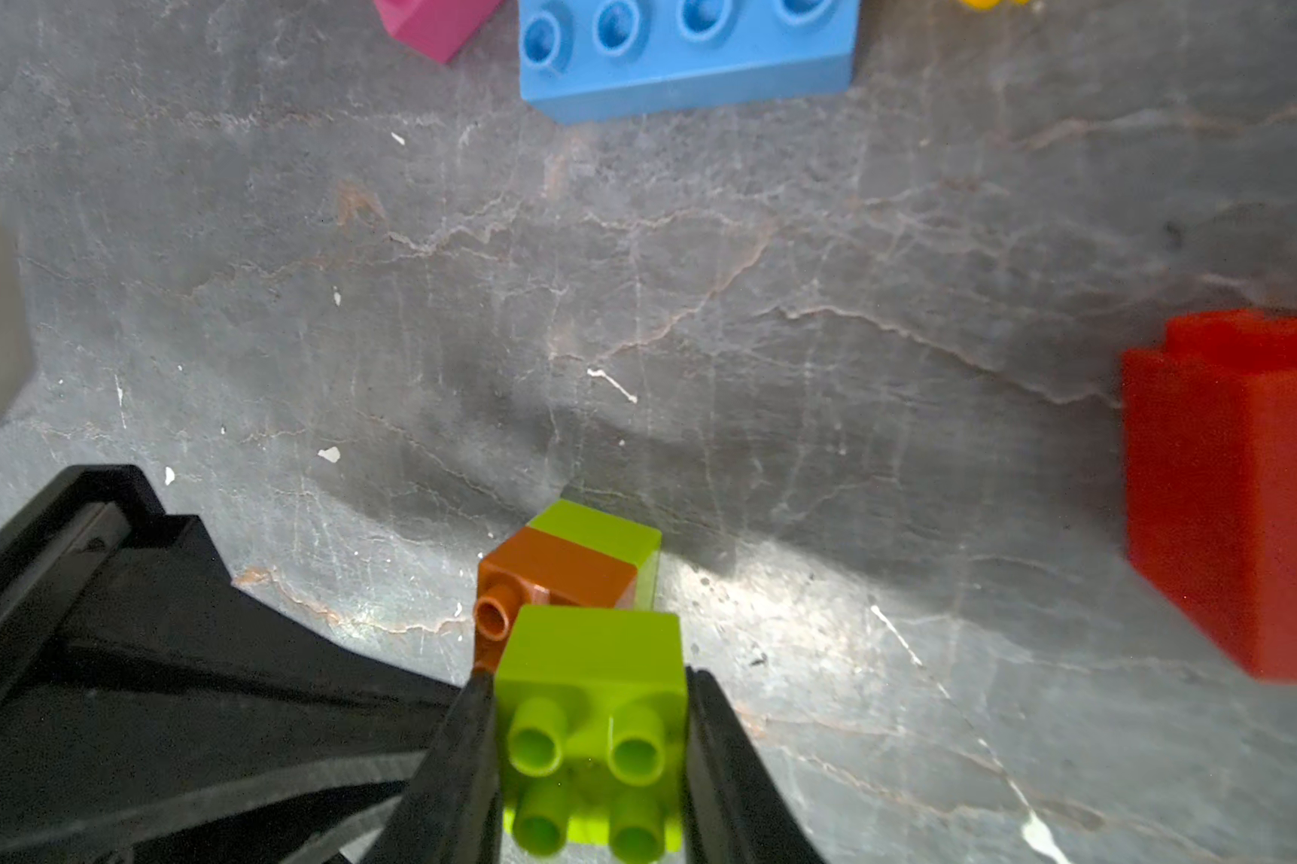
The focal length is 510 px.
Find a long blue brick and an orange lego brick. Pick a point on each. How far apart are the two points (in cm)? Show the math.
Long blue brick: pixel (640, 38), depth ~ 9.3 cm
Orange lego brick: pixel (540, 567), depth ~ 11.3 cm
Offset across the image ~ 9.9 cm
Depth offset = 11.3 - 9.3 = 2.0 cm
Total distance = sqrt(offset across the image**2 + depth offset**2) = sqrt(9.9**2 + 2.0**2) = 10.1 cm
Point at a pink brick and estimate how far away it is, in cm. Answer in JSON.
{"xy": [434, 0], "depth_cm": 11.6}
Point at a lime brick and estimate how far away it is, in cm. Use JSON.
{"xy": [590, 686], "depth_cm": 8.2}
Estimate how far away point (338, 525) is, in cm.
19.2
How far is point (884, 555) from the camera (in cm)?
11.2
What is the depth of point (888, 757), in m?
0.12
